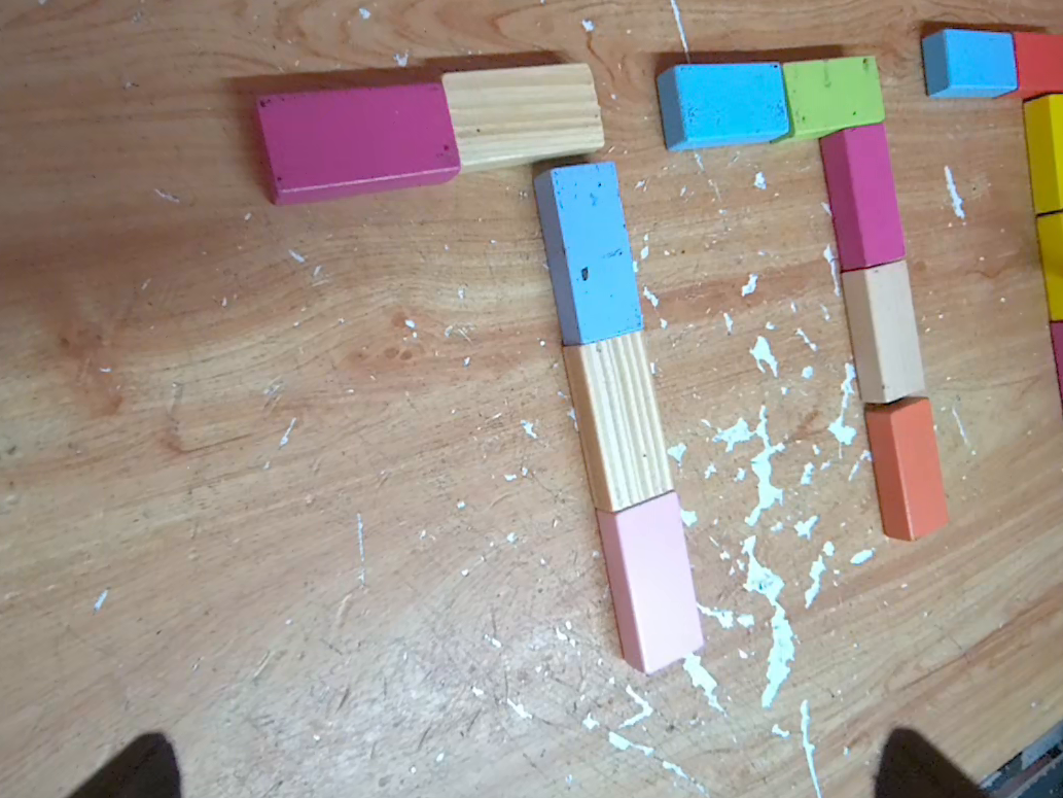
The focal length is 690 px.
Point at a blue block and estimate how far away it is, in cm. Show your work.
Location: (588, 247)
Endpoints: (547, 260), (630, 244)
Apparent size = √((630 - 547)² + (260 - 244)²) = 85 px
Real size ≈ 3.2 cm
Depth = focal length · real size / apparent size = 690 · 3.2 / 85 = 26.0 cm
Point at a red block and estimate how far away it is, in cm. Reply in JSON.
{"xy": [1047, 54], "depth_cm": 39.5}
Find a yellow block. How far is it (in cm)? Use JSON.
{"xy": [1061, 230], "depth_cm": 39.6}
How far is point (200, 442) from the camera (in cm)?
20.9
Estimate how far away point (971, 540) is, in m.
0.369
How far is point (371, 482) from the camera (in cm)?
23.1
